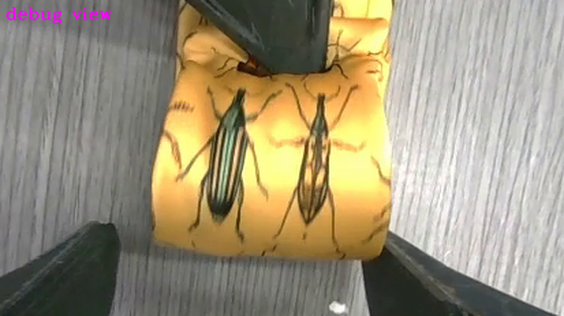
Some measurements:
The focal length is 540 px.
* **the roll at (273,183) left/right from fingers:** Right by 8mm.
